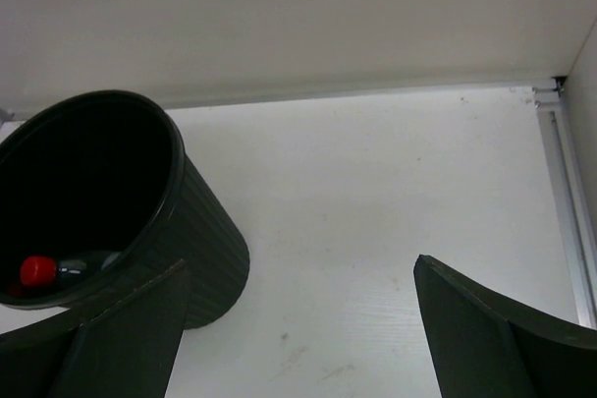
Which side edge of the image, right or left, would the bin at (x=99, y=174) reach if pushed sideways along the longest route out?
Answer: right
To move the bottle at (x=40, y=271) toward the middle of the image, do I slide it right or left?
Answer: right
